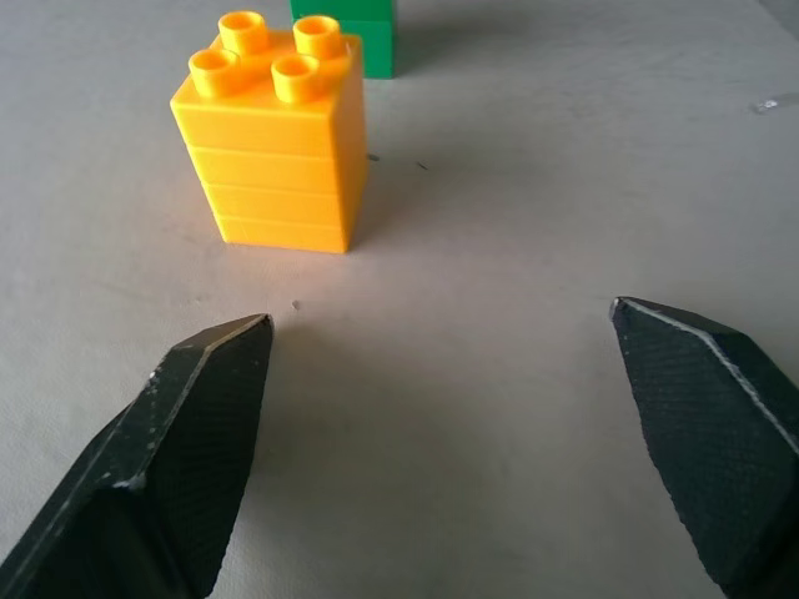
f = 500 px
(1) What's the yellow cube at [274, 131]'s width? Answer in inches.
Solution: 1.5 in
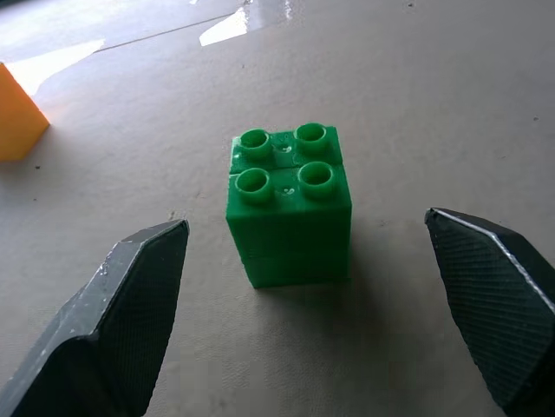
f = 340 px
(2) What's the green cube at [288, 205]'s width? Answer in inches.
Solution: 1.3 in
